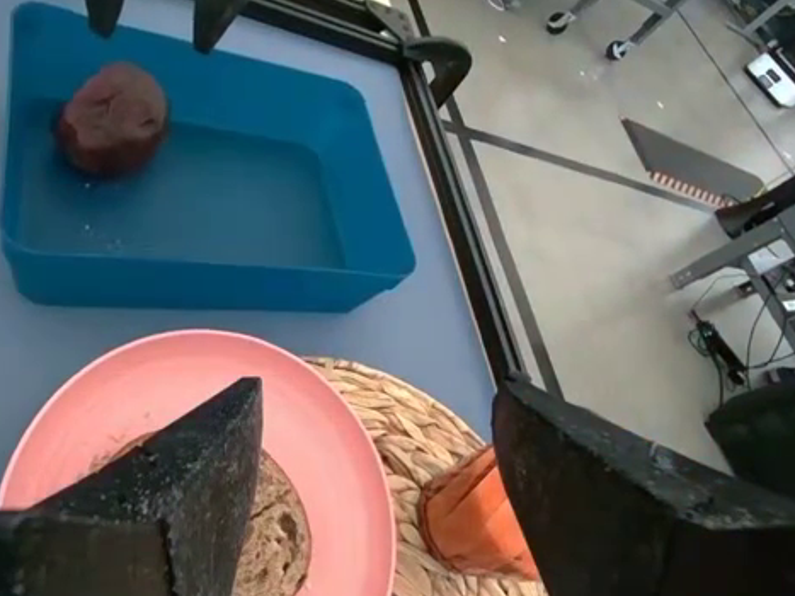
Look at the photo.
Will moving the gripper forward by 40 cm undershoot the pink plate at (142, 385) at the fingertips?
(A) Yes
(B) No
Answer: B
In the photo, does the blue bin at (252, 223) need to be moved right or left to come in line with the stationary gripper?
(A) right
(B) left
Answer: A
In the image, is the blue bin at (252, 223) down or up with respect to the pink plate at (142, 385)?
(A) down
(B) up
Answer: B
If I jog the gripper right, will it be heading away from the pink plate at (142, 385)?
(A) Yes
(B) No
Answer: A
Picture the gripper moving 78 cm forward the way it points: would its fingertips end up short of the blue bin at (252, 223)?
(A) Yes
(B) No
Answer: B
